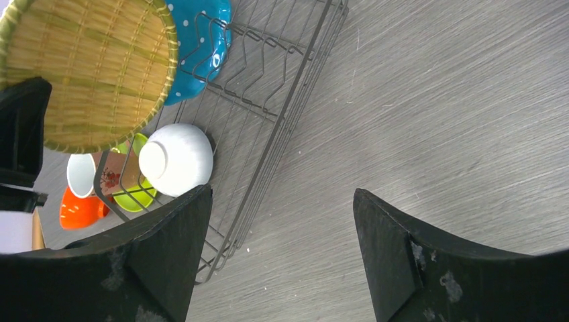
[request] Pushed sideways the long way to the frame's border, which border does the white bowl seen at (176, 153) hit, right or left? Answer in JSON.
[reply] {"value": "right"}
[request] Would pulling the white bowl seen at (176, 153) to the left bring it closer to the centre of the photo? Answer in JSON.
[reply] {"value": "no"}
